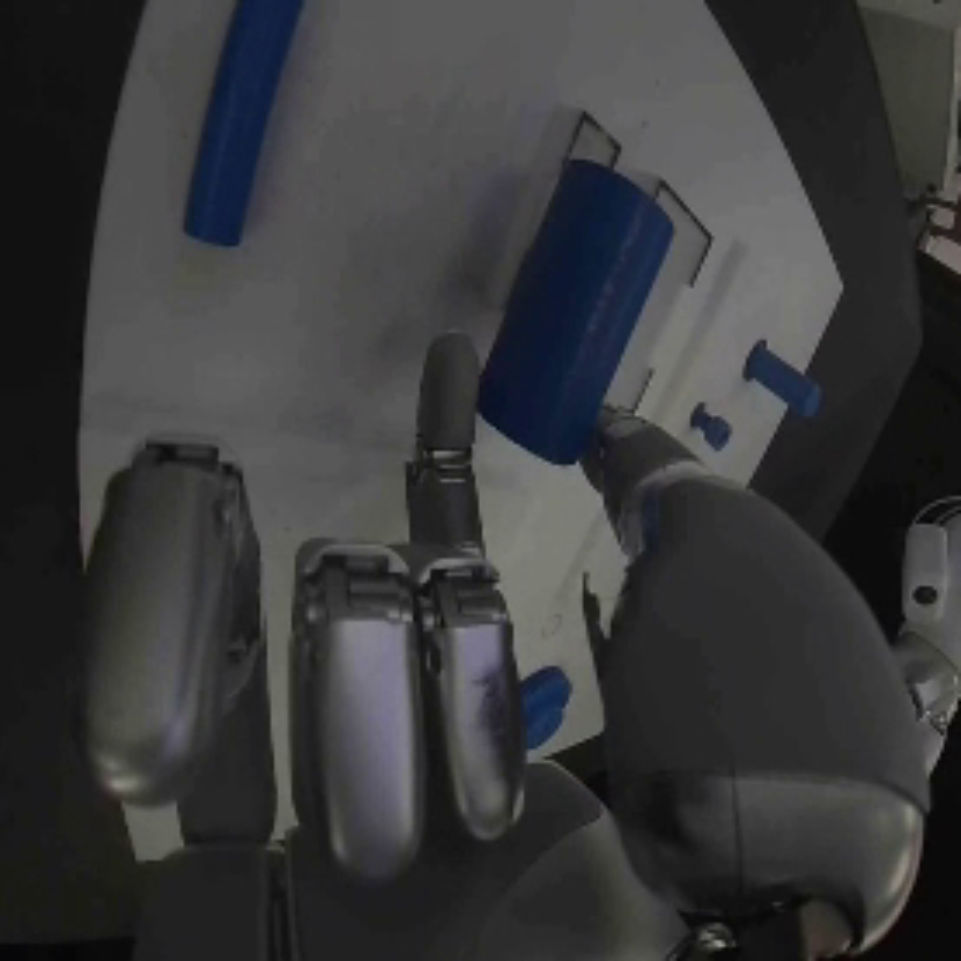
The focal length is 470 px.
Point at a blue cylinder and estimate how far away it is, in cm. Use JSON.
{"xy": [594, 258], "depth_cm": 10.6}
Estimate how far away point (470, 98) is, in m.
0.111
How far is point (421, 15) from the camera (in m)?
0.093
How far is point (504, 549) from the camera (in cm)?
20.9
